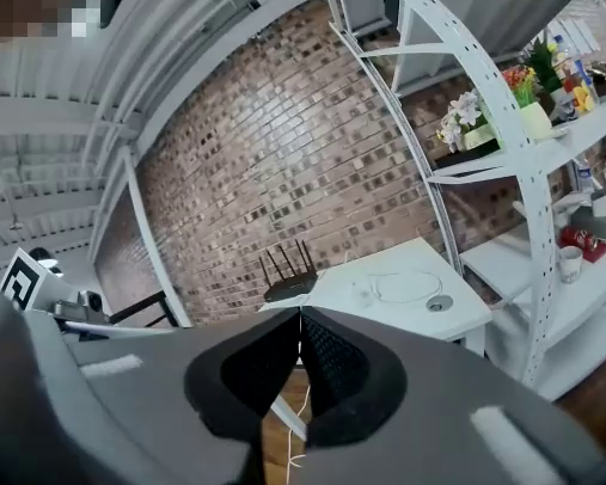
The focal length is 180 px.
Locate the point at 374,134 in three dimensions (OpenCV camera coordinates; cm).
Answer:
(34.2, -50.4, 72.3)

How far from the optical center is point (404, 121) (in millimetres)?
613

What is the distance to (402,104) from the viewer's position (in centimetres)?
63.0

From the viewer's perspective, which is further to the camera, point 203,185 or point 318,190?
point 203,185

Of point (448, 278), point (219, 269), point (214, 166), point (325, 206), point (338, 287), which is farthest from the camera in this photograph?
point (219, 269)

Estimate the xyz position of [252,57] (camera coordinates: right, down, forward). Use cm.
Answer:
(-32.3, -114.3, 76.5)

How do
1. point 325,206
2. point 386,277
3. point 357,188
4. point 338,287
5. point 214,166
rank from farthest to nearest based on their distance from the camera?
point 214,166
point 325,206
point 357,188
point 338,287
point 386,277

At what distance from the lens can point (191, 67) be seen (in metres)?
0.902

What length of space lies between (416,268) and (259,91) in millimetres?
1201

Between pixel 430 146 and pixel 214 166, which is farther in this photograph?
pixel 214 166

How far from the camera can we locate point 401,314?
412 millimetres

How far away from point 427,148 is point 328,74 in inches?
24.64

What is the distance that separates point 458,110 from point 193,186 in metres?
1.556

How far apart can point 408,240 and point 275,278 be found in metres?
0.807

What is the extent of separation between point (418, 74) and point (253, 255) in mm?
1314

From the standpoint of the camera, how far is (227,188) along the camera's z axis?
1.088 metres

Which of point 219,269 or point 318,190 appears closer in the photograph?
point 318,190

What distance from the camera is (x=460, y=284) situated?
0.376m

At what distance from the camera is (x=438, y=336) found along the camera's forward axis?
296 mm

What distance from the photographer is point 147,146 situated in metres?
1.292

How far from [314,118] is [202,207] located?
3.237 ft

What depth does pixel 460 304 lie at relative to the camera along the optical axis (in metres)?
0.327

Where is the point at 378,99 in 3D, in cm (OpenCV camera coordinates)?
(36.3, -67.1, 66.2)
